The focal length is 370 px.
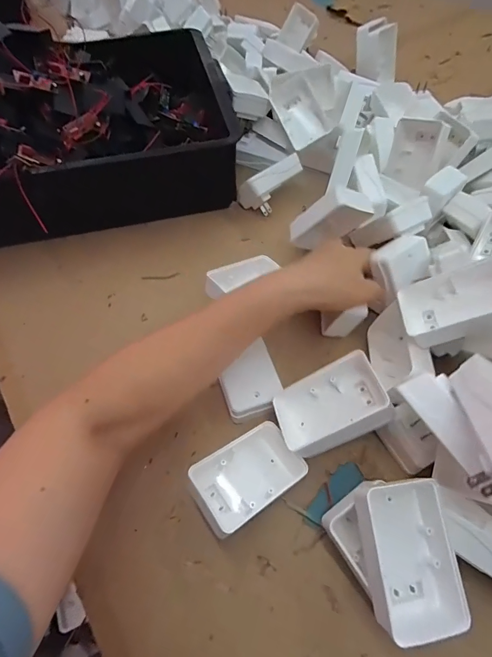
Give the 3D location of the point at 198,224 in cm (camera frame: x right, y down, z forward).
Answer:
(-6.6, -14.3, 50.3)

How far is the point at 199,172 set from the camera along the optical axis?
45.5 cm

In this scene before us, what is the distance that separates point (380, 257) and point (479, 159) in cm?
20.0

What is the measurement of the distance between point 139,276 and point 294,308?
22.6 cm

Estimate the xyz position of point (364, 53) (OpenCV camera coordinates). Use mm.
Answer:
(212, -491, 655)

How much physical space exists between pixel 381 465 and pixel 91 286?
1.247 feet

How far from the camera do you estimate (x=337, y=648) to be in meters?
0.260

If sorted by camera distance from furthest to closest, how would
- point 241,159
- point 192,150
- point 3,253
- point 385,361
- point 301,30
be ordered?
point 301,30 → point 241,159 → point 3,253 → point 192,150 → point 385,361

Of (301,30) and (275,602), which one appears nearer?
(275,602)

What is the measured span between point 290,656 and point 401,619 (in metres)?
0.082

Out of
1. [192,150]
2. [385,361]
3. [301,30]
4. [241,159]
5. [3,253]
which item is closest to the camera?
[385,361]

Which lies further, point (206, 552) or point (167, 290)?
point (167, 290)

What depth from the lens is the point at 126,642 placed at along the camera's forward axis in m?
0.266

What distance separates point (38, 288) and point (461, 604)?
0.498m

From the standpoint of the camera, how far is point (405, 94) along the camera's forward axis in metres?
0.530

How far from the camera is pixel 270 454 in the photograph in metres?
0.327

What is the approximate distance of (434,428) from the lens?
25.1cm

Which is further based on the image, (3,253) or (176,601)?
(3,253)

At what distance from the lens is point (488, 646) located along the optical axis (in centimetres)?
25.8

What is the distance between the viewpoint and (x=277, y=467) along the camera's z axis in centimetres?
32.2

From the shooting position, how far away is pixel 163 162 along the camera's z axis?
0.428 metres

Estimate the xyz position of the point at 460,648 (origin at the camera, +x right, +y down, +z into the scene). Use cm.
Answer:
(15.1, 22.5, 25.8)

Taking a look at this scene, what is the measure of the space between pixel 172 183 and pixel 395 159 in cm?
28.2
